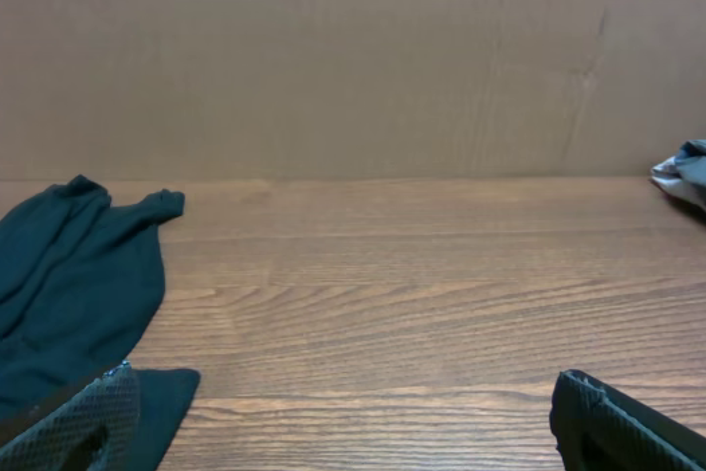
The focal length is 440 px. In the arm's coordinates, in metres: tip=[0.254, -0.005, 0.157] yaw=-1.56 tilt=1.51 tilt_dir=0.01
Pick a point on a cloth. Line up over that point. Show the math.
Cloth: at (38, 306)
Where the gripper would land: below the picture
Offset right in the picture: about -0.250 m
Offset up in the picture: about 0.212 m
Picture right, in the arm's axes = (cos(yaw), sin(yaw)) = (cos(-1.56), sin(-1.56)) = (0.011, -1.000)
Picture up, in the arm's axes = (-sin(yaw), cos(yaw)) = (1.000, 0.011)
Move = offset right * picture right + offset up * picture up = -0.250 * (0.011, -1.000) + 0.212 * (1.000, 0.011) = (0.209, 0.252) m
New position = tip + move = (0.254, -0.005) + (0.209, 0.252) = (0.463, 0.247) m
Distance to move = sqrt(0.209^2 + 0.252^2) = 0.327 m
Lined up before moving (within 0.02 m)? 0.327 >= 0.02, so no
